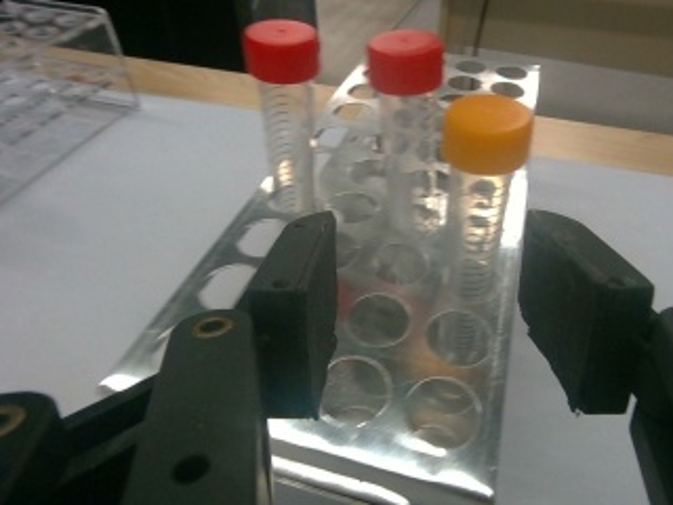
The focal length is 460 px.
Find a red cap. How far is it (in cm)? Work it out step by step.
Position in the image: (280, 43)
Endpoints: (245, 51), (318, 51)
Span in pixels = 318 - 245 = 73 px
Physical span ≈ 2.1 cm
Distance from the camera = focal length * physical span / span in pixels = 460 * 2.1 / 73 = 13.2 cm
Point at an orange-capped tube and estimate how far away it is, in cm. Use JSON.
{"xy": [488, 120], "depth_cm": 10.3}
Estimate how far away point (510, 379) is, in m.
0.205
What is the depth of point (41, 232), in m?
0.260
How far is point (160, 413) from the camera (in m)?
0.054
